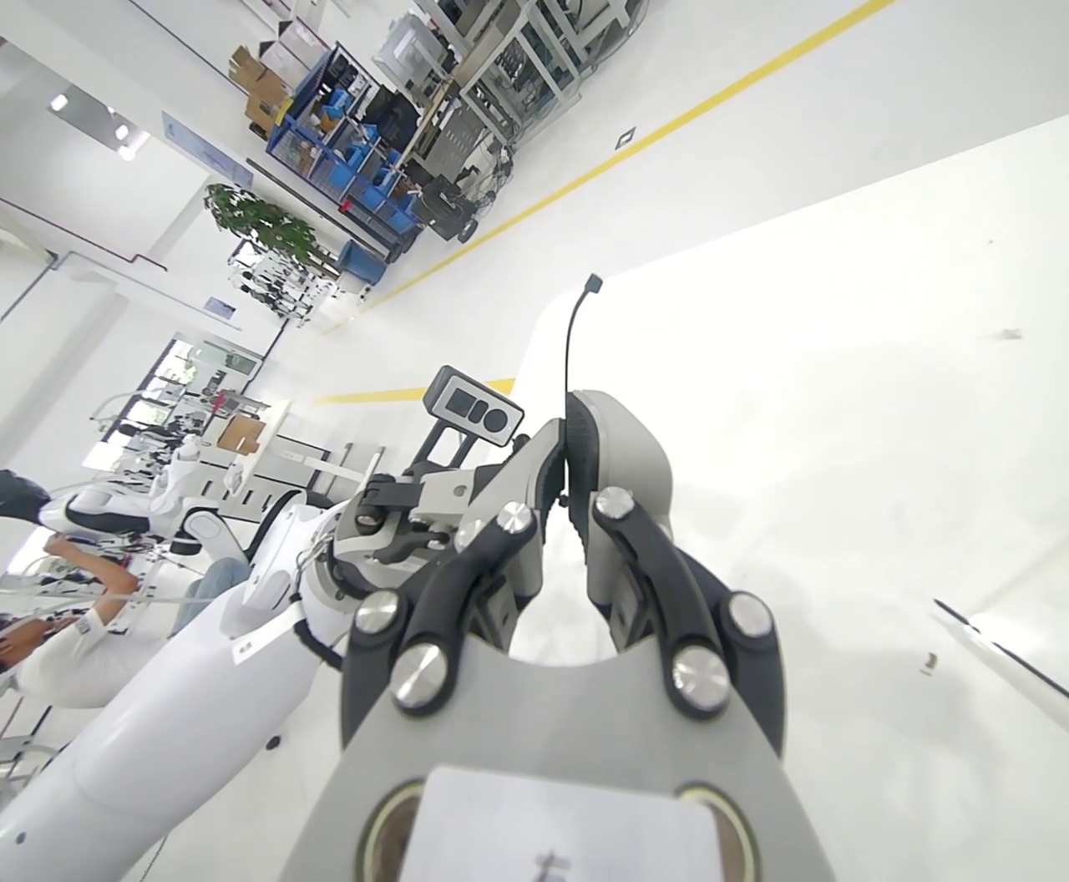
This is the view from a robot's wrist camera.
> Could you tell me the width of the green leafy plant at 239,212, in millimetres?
495
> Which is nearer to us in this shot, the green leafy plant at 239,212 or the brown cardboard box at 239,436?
brown cardboard box
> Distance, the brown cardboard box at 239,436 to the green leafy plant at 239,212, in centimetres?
364.0
